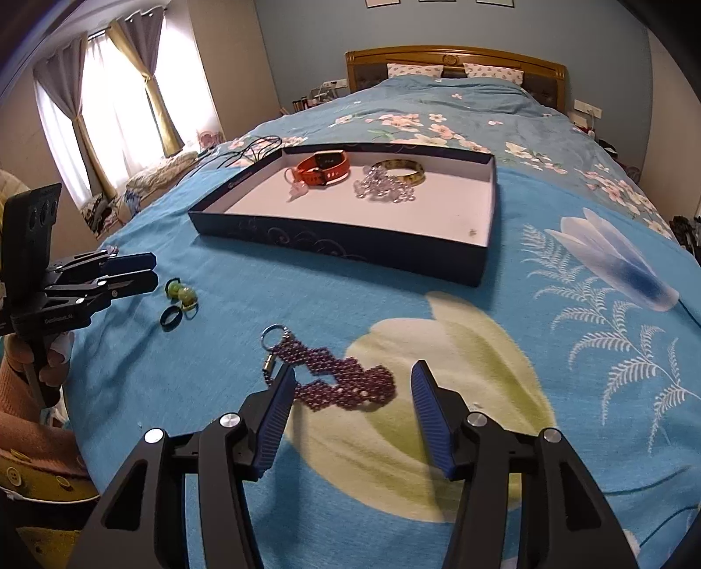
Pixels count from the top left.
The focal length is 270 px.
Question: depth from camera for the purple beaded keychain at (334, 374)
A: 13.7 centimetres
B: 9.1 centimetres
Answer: A

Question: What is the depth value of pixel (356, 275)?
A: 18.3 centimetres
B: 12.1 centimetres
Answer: A

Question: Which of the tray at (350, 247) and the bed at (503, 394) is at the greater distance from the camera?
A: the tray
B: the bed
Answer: A

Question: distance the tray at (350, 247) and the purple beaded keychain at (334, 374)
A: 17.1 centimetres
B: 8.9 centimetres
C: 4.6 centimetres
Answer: B

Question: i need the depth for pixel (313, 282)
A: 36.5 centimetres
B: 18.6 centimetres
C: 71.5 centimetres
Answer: B

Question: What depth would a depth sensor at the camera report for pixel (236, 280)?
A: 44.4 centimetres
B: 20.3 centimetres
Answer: B

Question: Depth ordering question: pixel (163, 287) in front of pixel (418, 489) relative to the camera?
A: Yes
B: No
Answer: B

